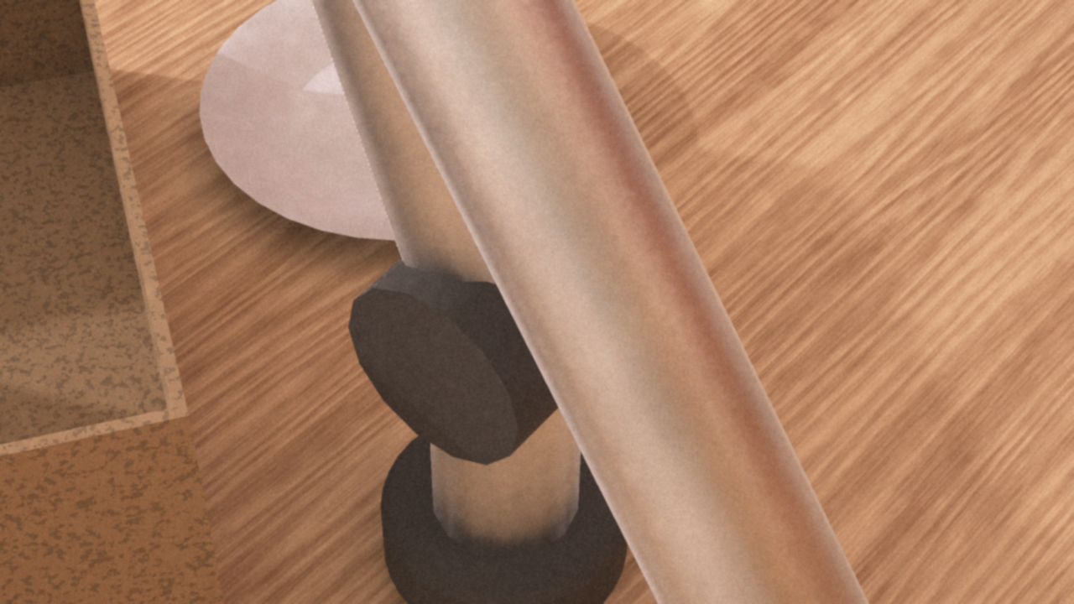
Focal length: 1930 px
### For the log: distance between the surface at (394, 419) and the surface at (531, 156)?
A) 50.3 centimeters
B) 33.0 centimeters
B)

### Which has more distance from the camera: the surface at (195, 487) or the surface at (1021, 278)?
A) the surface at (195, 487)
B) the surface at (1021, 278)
B)

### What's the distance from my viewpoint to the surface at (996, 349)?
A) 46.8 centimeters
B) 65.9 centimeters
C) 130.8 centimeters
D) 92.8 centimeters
D)

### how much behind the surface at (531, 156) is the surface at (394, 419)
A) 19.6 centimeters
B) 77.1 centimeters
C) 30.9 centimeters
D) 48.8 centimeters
C)

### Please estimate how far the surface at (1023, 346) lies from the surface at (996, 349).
1.4 centimeters

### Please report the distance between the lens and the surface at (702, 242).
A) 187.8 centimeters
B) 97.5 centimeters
B)

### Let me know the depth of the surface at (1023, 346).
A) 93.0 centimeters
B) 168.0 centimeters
A)

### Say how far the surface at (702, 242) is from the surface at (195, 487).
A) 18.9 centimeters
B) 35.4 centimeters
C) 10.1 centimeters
B)

